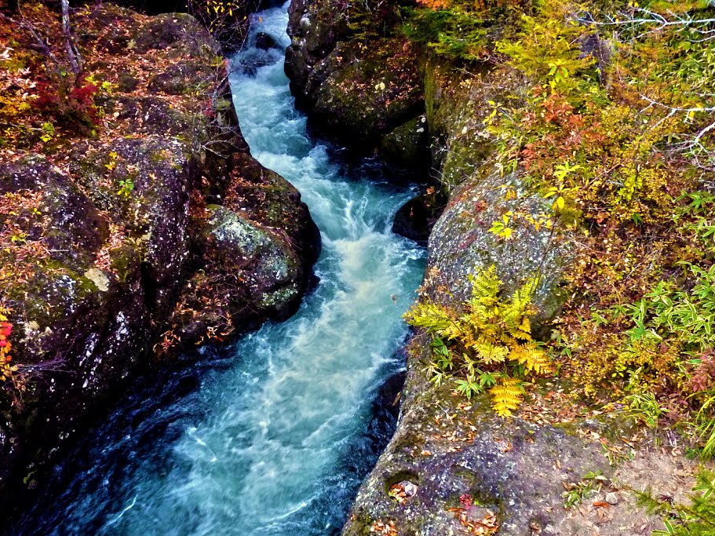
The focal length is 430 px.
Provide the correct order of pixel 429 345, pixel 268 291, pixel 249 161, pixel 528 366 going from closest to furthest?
pixel 528 366 < pixel 429 345 < pixel 268 291 < pixel 249 161

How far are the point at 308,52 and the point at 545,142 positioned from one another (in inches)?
413

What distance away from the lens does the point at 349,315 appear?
1018 cm

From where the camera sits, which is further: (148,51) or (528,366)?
(148,51)

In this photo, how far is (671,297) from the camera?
5.57 metres

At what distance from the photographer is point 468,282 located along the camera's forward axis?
6.81m

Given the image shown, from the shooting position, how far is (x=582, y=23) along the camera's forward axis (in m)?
7.76

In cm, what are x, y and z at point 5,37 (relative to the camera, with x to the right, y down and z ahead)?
(-749, -490, 883)

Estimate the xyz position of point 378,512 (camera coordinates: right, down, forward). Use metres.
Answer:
(0.24, 2.88, 5.01)

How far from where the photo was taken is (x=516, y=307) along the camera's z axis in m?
5.85

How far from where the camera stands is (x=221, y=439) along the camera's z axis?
7.91 m

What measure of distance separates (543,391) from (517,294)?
4.26 feet

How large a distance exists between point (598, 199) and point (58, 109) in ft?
33.3

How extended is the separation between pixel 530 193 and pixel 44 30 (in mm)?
11225

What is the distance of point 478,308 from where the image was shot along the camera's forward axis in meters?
6.06

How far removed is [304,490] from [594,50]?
9153mm

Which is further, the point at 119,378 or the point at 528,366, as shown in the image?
the point at 119,378

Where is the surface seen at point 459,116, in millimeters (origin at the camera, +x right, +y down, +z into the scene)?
(2367, -3525, 9988)

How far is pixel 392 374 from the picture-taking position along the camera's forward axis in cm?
886

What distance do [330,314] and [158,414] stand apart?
165 inches

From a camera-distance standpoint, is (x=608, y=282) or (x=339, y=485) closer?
(x=608, y=282)

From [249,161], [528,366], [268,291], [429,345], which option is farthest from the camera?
[249,161]

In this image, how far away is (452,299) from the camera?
6883mm
